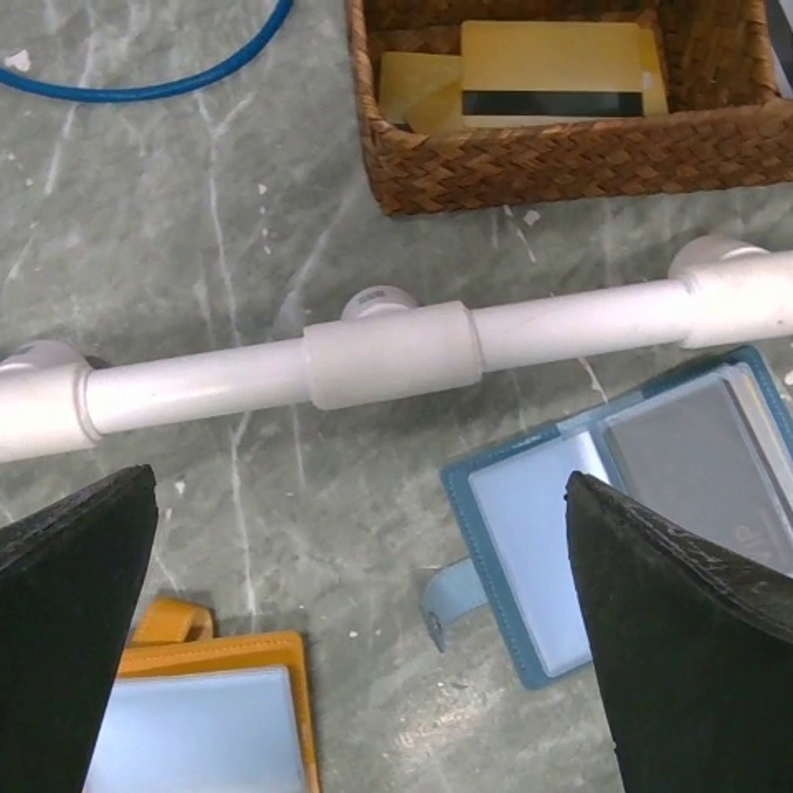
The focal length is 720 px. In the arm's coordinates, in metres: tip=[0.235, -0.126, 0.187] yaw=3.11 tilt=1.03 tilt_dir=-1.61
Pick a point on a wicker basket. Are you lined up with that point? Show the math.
Wicker basket: pixel (742, 139)
Spot straight below the gripper: (368, 496)
Offset right in the image ≈ 0.147 m
Offset up in the image ≈ 0.141 m
Image right, in the arm's axes = (cos(yaw), sin(yaw)) = (cos(3.11), sin(3.11)) = (-1.000, 0.032)
Image up, in the arm's axes = (-sin(yaw), cos(yaw)) = (-0.032, -1.000)
Move = offset right × image right + offset up × image up = 0.147 × (-1.000, 0.032) + 0.141 × (-0.032, -1.000) = (-0.152, -0.136) m
Goal = tip + move = (0.235, -0.126) + (-0.152, -0.136) = (0.083, -0.262) m
Distance to move = √((-0.152)² + (-0.136)²) = 0.204 m
Lined up (within 0.02 m)? 0.204 ≥ 0.02, so no
